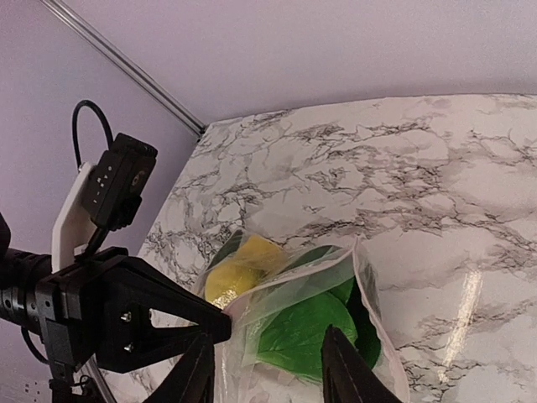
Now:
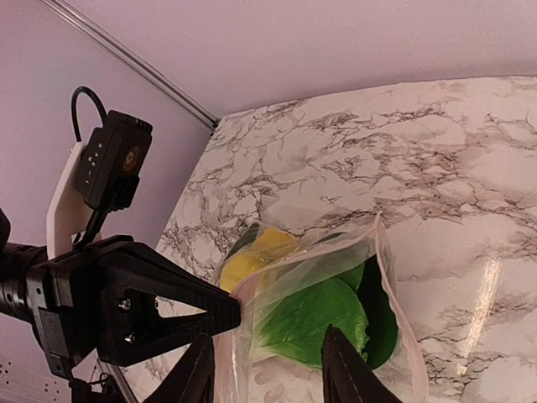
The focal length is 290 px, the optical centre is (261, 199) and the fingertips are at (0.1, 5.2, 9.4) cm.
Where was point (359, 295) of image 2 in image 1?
[348, 308]
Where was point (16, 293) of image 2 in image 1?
[16, 299]
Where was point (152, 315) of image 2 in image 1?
[145, 325]
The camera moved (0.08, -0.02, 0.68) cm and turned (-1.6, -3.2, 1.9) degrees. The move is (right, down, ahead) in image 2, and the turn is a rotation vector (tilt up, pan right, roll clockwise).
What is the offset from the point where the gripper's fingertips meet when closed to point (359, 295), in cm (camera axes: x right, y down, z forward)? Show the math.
Same point in image 1: (348, 308)
Lens distortion: too large to triangulate
Depth by eye ≈ 19.7 cm
Right of the camera ≈ 7.2 cm
Down from the camera ≈ 7.0 cm
From the fingertips = (right, down, depth) - fingertips = (7.2, 7.0, 19.7) - (0.1, 5.2, 9.4) = (7.1, 1.8, 10.3) cm
Would closing now pinch that exact spot? no
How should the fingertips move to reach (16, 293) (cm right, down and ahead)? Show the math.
Same point in image 1: (16, 299)
Lens distortion: too large to triangulate
Depth by eye ≈ 13.1 cm
Right of the camera ≈ -15.6 cm
Down from the camera ≈ 6.0 cm
From the fingertips = (right, down, depth) - fingertips = (-15.6, 6.0, 13.1) - (0.1, 5.2, 9.4) = (-15.7, 0.8, 3.7) cm
Would closing now pinch that exact spot? no
